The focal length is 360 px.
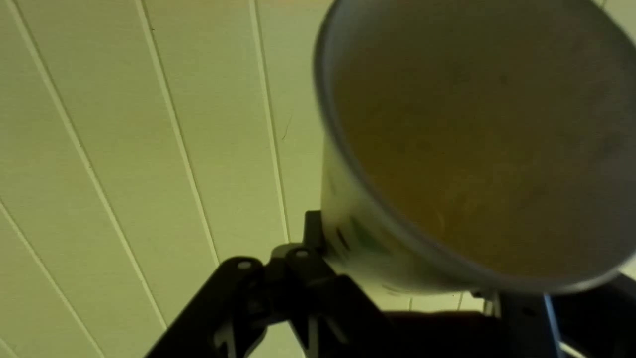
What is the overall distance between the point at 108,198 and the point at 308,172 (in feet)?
0.62

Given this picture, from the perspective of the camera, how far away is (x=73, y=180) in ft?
1.07

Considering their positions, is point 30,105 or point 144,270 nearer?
point 30,105

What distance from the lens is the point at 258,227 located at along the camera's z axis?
1.280 feet

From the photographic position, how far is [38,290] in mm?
384

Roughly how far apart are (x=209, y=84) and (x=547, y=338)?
0.952ft

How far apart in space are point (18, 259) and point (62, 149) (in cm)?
13.9

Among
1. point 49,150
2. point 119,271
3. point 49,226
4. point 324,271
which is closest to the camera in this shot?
point 324,271

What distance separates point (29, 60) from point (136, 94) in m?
0.07

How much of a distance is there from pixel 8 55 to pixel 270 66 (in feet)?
0.63

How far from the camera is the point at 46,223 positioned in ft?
1.13

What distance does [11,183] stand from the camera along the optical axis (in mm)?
319

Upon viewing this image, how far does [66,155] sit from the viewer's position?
315mm

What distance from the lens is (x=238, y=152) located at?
34.1 cm

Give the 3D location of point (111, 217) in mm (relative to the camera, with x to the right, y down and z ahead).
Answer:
(-203, 35, 356)

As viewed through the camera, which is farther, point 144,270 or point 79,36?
point 144,270

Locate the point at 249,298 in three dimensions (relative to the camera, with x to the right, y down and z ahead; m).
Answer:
(-0.021, 0.035, 0.107)

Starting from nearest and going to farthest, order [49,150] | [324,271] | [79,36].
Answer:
[324,271], [79,36], [49,150]

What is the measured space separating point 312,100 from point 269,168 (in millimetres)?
79

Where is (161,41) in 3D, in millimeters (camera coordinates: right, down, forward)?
(-122, -108, 282)

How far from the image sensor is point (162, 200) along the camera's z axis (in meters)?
0.35

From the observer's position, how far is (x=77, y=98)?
293mm

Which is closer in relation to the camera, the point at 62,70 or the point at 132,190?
the point at 62,70
